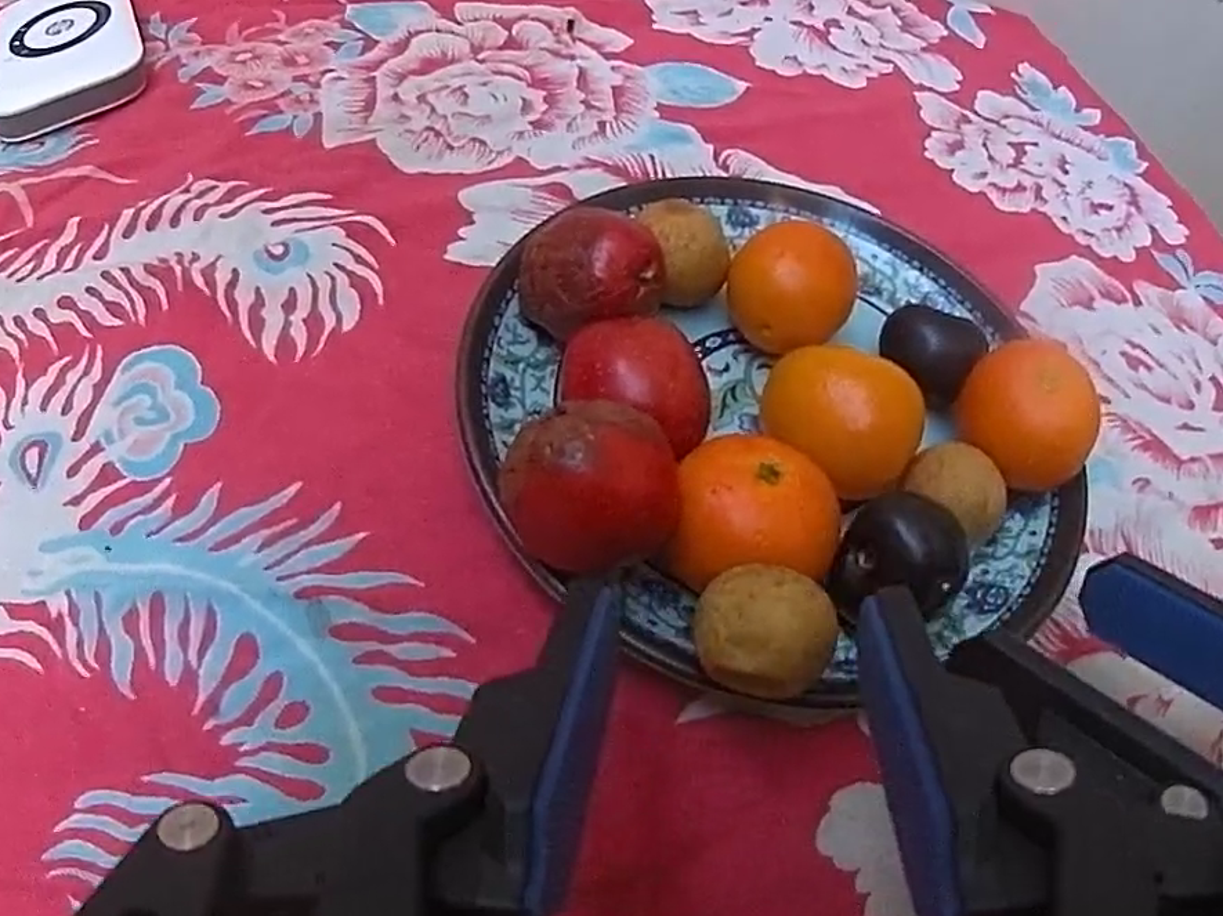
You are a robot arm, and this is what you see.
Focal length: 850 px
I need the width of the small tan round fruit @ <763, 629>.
23 mm
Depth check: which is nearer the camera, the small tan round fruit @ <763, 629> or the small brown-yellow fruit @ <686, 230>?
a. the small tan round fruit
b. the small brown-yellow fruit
a.
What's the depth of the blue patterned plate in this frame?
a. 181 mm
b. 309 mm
a.
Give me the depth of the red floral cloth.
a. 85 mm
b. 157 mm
b.
